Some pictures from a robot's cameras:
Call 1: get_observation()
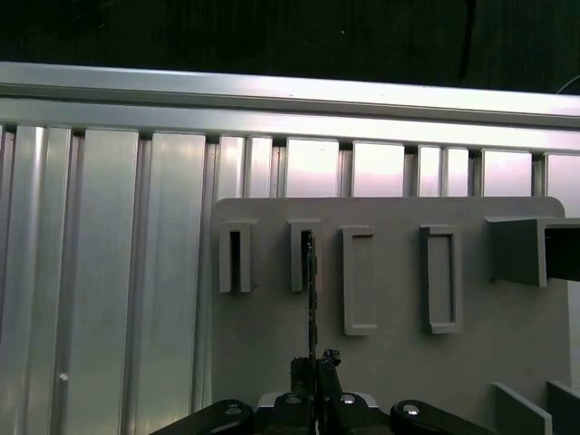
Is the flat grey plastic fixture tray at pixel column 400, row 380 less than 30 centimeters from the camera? yep
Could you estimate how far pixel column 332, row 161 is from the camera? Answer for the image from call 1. 21.3 centimeters
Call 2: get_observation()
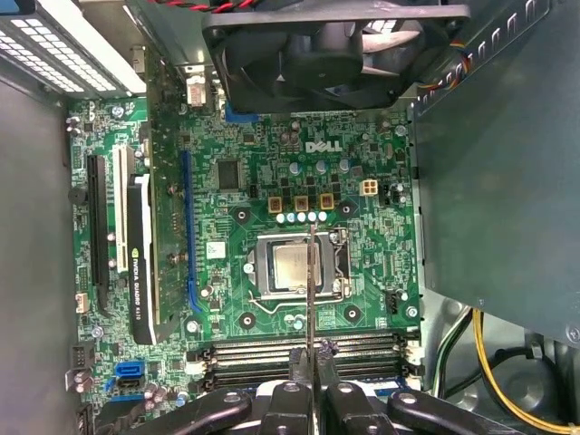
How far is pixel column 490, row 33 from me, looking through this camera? 17.0 centimeters
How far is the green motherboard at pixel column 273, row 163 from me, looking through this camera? 25.9 centimeters
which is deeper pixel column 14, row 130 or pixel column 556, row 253 pixel column 14, row 130
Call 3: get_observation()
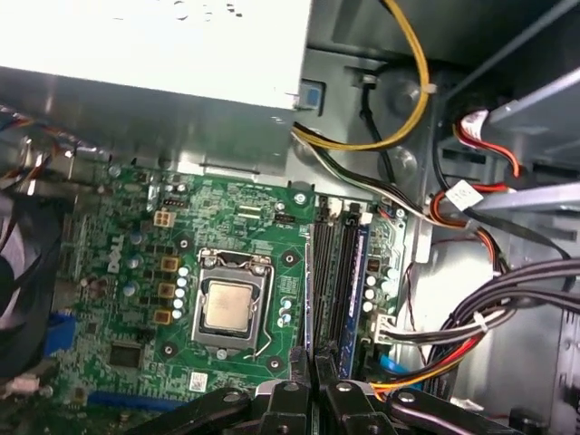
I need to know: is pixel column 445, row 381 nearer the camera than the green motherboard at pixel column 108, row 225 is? yep
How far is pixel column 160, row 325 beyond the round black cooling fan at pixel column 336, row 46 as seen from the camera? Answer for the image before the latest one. 4.7 centimeters
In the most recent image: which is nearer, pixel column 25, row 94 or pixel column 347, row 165 pixel column 25, row 94
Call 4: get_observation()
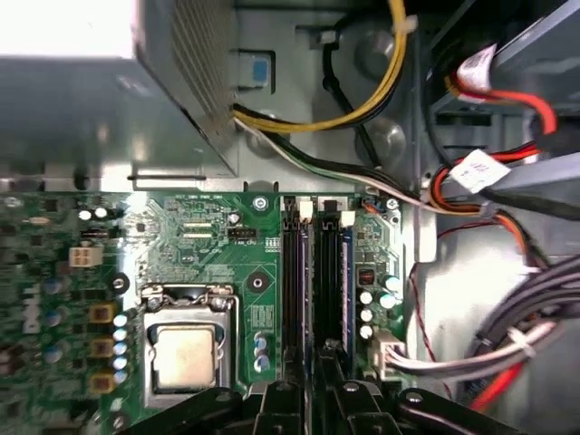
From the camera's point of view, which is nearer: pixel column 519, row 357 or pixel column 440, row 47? pixel column 519, row 357
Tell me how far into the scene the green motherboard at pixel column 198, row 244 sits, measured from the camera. 19.6 centimeters
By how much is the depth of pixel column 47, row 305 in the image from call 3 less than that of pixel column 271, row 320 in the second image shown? 5.8 centimeters
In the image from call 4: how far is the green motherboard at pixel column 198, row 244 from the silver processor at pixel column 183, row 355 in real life 5.9 centimeters
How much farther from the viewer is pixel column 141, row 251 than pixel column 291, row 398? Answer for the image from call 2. 8.2 centimeters
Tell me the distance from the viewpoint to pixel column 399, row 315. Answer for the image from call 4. 19.5 centimeters
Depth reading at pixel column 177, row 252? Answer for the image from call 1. 20.8 centimeters
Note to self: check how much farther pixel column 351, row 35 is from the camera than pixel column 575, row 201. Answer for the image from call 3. 11.5 centimeters
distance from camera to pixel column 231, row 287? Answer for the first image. 18.7 centimeters
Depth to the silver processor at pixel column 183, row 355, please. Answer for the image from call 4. 18.9 centimeters
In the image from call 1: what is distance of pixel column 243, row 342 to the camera 20.2 centimeters
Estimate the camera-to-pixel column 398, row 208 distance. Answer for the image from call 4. 20.1 centimeters
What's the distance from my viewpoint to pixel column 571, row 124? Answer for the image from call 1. 22.0 centimeters
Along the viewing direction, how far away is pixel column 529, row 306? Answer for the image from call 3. 19.8 centimeters
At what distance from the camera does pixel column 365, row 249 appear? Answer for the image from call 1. 19.7 centimeters
